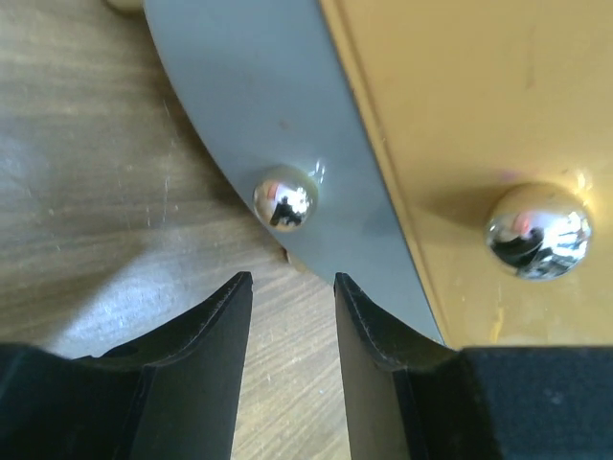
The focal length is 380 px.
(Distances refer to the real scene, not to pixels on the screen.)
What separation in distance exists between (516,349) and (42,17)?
0.154 meters

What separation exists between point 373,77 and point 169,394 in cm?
7.7

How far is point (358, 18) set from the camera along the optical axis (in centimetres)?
7.7

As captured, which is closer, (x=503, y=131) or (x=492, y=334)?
(x=503, y=131)

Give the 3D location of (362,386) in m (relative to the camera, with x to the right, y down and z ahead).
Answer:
(0.010, 0.029, 0.072)

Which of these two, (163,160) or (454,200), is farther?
(163,160)

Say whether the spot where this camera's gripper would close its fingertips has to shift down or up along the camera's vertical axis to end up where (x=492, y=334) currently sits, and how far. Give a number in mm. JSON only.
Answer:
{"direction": "down", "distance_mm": 21}

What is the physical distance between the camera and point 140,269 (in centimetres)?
15.5

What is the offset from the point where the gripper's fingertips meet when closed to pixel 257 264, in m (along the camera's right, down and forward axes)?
(-0.022, -0.002, 0.060)

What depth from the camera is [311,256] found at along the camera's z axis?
0.167 meters

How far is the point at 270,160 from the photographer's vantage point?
5.09 inches

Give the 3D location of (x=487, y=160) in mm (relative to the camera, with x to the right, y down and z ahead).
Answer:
(42, -17, 88)

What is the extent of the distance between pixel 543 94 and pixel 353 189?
5.9 centimetres

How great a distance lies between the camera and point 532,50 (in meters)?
0.067

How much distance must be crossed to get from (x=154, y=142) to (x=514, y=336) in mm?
160

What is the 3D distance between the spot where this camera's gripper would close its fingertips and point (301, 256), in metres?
0.024

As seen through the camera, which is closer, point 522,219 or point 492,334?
point 522,219

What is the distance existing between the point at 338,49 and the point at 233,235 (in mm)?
124

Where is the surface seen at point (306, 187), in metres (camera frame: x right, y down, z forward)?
(-0.001, -0.016, 0.126)

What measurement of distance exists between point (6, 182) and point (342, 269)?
123 millimetres

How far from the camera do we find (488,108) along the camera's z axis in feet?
0.257

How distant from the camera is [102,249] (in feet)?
0.462

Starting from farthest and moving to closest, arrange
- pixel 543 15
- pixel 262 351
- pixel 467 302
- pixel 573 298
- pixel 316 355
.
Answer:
pixel 316 355
pixel 262 351
pixel 467 302
pixel 573 298
pixel 543 15

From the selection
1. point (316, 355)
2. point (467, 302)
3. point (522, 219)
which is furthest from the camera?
point (316, 355)

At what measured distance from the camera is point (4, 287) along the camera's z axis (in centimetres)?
11.8

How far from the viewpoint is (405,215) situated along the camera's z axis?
0.385 feet

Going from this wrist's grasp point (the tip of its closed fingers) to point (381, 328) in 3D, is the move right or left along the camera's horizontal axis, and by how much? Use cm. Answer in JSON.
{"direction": "right", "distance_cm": 2.4}
